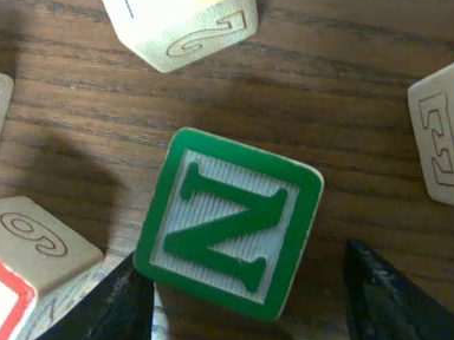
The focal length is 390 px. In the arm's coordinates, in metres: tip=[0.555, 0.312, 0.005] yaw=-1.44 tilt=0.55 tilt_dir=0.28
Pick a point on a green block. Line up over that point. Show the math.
Green block: at (238, 194)
Going straight down, the gripper lands at: (237, 279)
Offset right in the image ≈ 0.002 m
Offset up in the image ≈ 0.022 m
Image right, in the arm's axes = (cos(yaw), sin(yaw)) = (cos(-1.44), sin(-1.44)) = (0.130, -0.991)
Image up, in the arm's axes = (-sin(yaw), cos(yaw)) = (0.991, 0.130)
Move = offset right * image right + offset up * image up = 0.002 * (0.130, -0.991) + 0.022 * (0.991, 0.130) = (0.022, 0.001) m
Target = tip + move = (0.555, 0.312) + (0.022, 0.001) = (0.577, 0.313) m
Distance to move = sqrt(0.022^2 + 0.001^2) = 0.022 m
Already lined up (within 0.02 m)? 0.022 >= 0.02, so no
